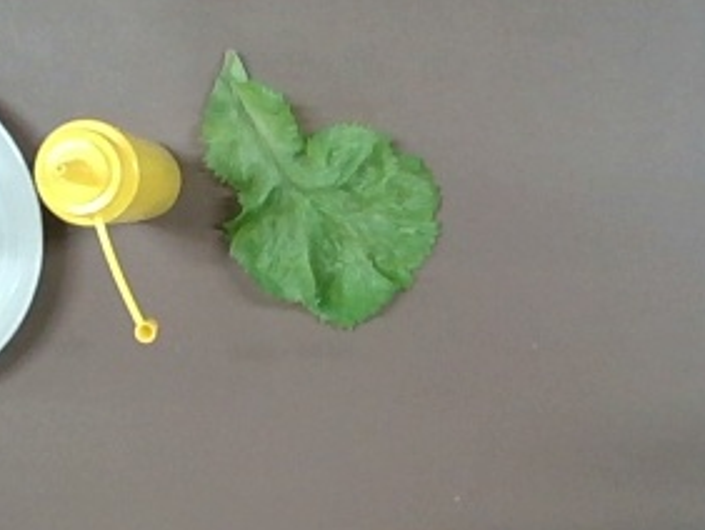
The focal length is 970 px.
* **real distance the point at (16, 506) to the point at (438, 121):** 0.353 m
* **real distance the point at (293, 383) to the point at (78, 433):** 0.138 m
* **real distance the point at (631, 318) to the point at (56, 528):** 0.379 m
